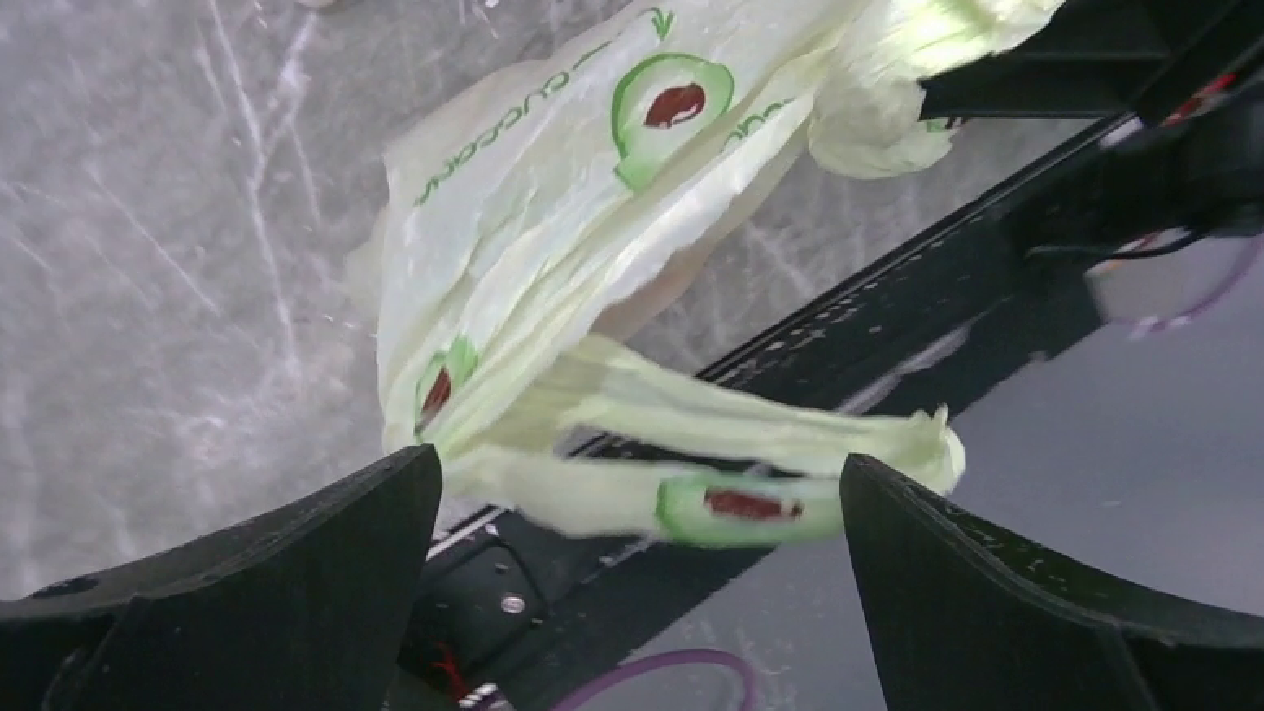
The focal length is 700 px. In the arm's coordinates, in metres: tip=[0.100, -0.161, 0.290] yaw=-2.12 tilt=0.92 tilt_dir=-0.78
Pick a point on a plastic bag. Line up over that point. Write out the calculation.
Plastic bag: at (576, 181)
Going straight down, the gripper lands at: (527, 408)
Offset right in the image ~ -0.002 m
Offset up in the image ~ 0.081 m
Image right, in the arm's axes = (cos(yaw), sin(yaw)) = (cos(-2.12), sin(-2.12)) = (-0.522, -0.853)
Image up, in the arm's axes = (-sin(yaw), cos(yaw)) = (0.853, -0.522)
Move = offset right * image right + offset up * image up = -0.002 * (-0.522, -0.853) + 0.081 * (0.853, -0.522) = (0.070, -0.041) m
Goal = tip + move = (0.100, -0.161) + (0.070, -0.041) = (0.170, -0.202) m
Distance to move = sqrt(0.070**2 + (-0.041)**2) = 0.081 m
Lined up before the move (within 0.02 m)? 0.081 >= 0.02, so no
